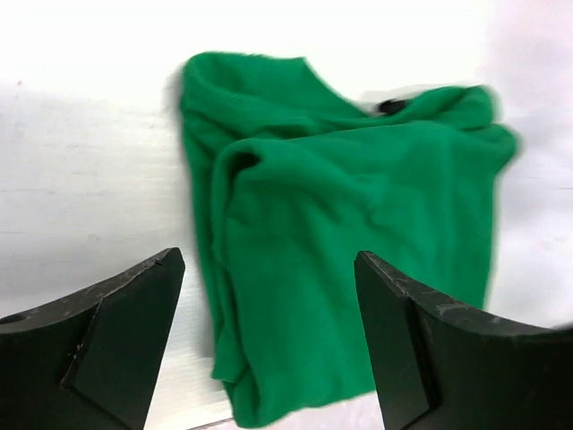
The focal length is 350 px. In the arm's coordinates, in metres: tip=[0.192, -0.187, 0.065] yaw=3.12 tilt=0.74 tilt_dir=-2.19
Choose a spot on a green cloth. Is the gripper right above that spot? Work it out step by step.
Green cloth: at (307, 181)
Spot straight below the gripper: (248, 242)
Offset right in the picture: about 0.021 m
Offset up in the picture: about 0.030 m
Picture right, in the arm's axes = (cos(yaw), sin(yaw)) = (cos(3.12), sin(3.12)) = (-1.000, 0.022)
Picture up, in the arm's axes = (-sin(yaw), cos(yaw)) = (-0.022, -1.000)
Move = offset right * picture right + offset up * picture up = 0.021 * (-1.000, 0.022) + 0.030 * (-0.022, -1.000) = (-0.022, -0.030) m
Target = tip + move = (0.192, -0.187) + (-0.022, -0.030) = (0.170, -0.217) m
Distance to move = sqrt((-0.022)^2 + (-0.030)^2) = 0.037 m
Lined up (within 0.02 m)? 0.037 >= 0.02, so no
